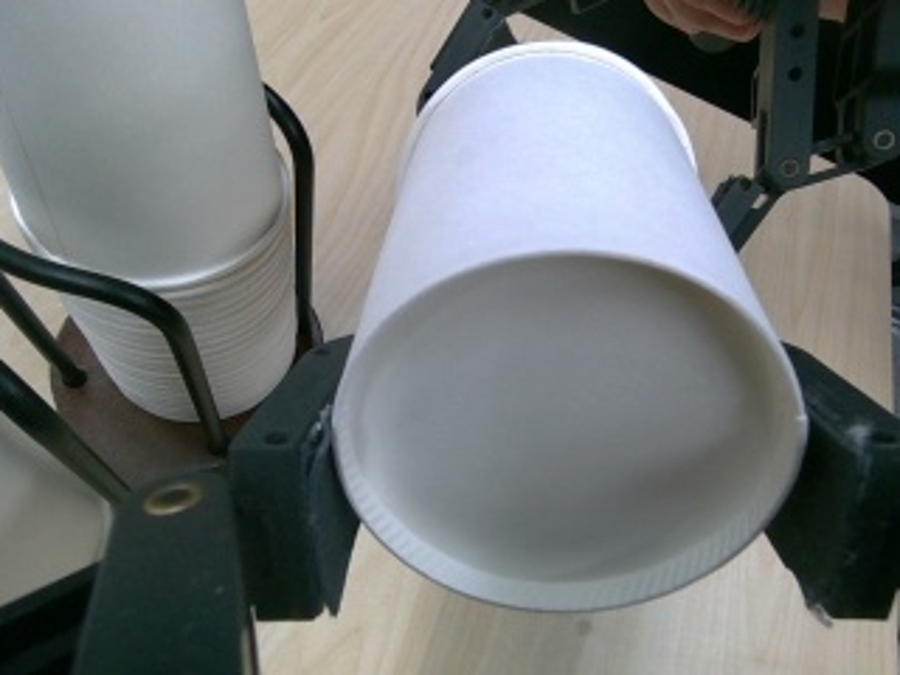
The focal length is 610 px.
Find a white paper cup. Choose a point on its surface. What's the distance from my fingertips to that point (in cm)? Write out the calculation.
Where the fingertips would meet: pixel (544, 378), depth ≈ 11.4 cm
White paper cup: pixel (558, 338), depth ≈ 7.0 cm
Ahead = object depth − fingertip depth = 7.0 − 11.4 = -4.4 cm
Right of the fingertips ≈ -0.2 cm
Down from the fingertips ≈ -0.7 cm
Distance = √(ahead² + right² + down²) = √((-4.4)² + (-0.2)² + (-0.7)²) = 4.5 cm
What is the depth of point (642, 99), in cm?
10.5
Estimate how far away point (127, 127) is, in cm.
13.2
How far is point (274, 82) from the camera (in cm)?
36.9
